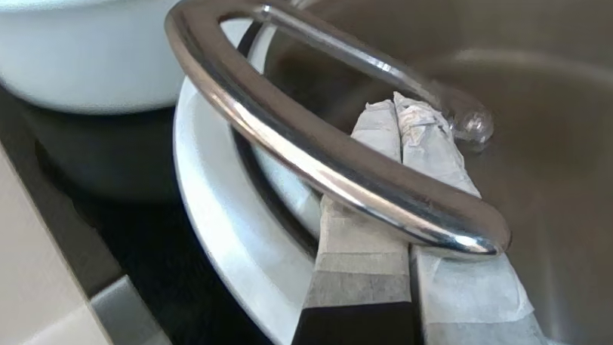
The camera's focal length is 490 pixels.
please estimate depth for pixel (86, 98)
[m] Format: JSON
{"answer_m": 0.401}
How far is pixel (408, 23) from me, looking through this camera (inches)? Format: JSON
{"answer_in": 12.2}
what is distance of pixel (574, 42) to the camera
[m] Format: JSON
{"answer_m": 0.303}
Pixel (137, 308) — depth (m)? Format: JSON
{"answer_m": 0.288}
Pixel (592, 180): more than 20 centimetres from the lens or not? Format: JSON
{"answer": true}
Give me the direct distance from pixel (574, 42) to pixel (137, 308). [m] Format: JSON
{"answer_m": 0.321}
